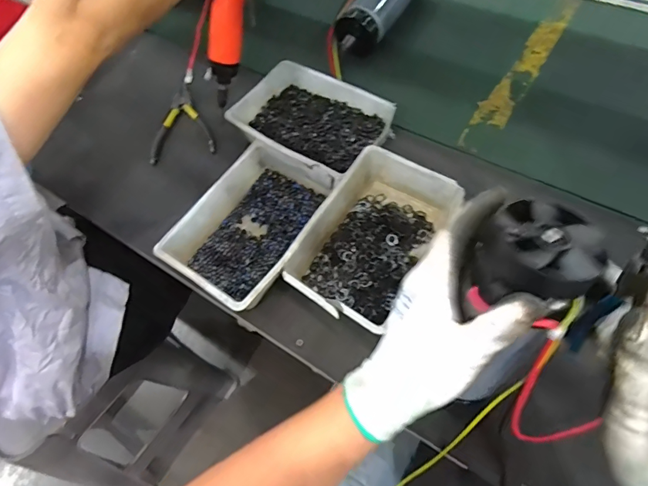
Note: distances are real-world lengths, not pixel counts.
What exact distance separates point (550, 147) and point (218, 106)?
526 mm

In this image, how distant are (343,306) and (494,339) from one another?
0.197 metres

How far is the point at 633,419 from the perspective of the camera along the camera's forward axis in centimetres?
26.1

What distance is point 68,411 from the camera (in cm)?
66.2

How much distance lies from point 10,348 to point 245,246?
359mm

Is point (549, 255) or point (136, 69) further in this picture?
point (136, 69)

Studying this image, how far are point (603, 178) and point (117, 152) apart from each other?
75.4cm

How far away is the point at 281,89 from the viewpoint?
660 millimetres

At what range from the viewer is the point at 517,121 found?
2.302 feet

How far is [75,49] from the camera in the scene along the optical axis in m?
0.380

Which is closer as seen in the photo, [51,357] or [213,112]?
[51,357]

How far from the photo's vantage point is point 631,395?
26.1 cm

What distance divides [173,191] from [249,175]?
5.14 inches

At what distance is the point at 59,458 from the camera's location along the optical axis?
2.572ft

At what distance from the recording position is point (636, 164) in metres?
0.605

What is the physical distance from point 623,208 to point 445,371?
0.485m

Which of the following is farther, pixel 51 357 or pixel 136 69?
pixel 136 69

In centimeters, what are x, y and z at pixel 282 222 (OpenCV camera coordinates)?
(-5.5, -2.7, 56.6)

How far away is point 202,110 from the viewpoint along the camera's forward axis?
0.679 meters

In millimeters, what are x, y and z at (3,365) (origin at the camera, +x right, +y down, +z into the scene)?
(-442, 169, 597)

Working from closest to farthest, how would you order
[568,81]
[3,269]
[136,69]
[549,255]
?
[549,255] → [3,269] → [568,81] → [136,69]

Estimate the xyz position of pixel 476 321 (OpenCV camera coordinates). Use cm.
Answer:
(9.8, 5.1, 27.8)

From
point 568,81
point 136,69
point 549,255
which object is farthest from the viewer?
point 136,69
